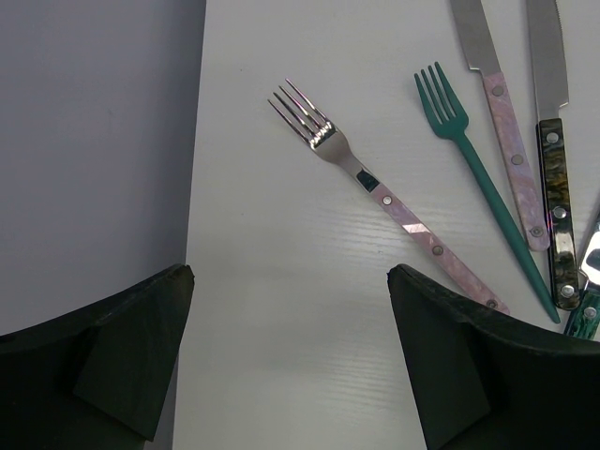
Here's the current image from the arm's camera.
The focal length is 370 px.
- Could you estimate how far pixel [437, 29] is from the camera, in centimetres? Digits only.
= 25.1
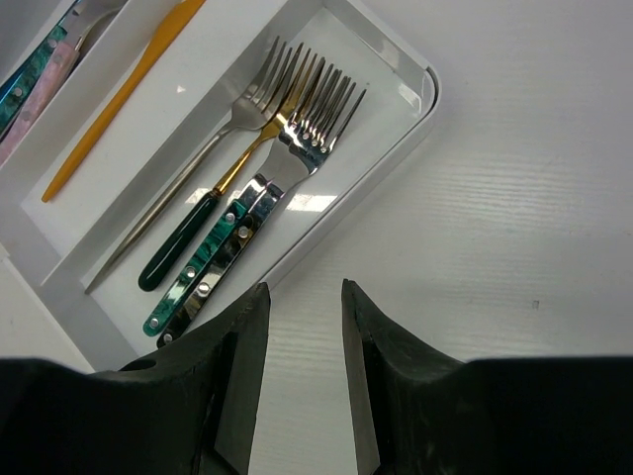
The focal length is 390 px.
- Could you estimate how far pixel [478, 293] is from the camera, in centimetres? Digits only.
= 23.2
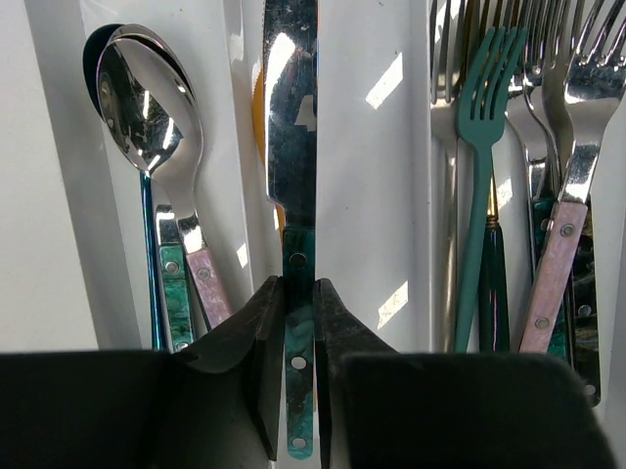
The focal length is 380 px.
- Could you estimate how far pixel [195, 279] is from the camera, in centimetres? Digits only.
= 18.7
